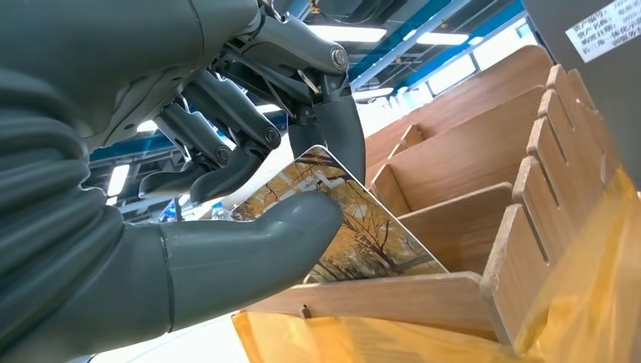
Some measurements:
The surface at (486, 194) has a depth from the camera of 10.2 cm.
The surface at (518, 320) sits 8.0 cm from the camera.
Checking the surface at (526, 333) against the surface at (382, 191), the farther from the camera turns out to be the surface at (382, 191).
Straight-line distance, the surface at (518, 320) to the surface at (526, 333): 0.4 cm.
